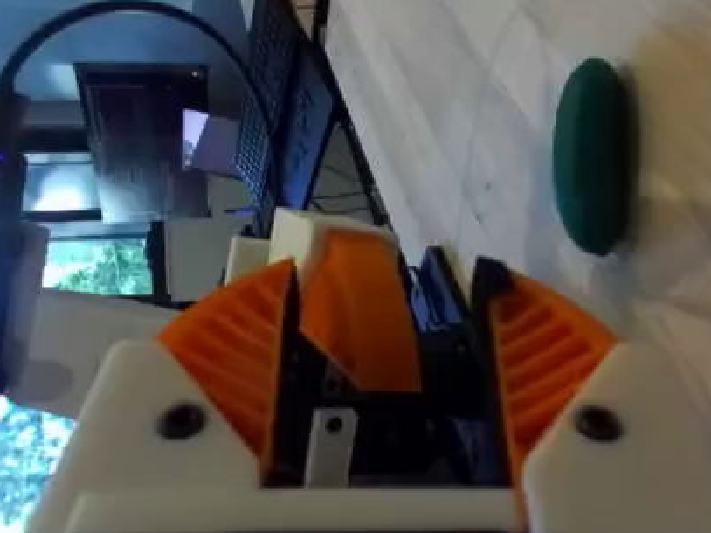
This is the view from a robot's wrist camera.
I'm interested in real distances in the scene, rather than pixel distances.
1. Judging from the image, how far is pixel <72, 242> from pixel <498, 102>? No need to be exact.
approximately 3313 millimetres
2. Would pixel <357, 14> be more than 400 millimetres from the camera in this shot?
yes
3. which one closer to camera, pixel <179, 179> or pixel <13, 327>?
pixel <13, 327>
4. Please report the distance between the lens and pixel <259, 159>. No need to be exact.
approximately 1187 millimetres
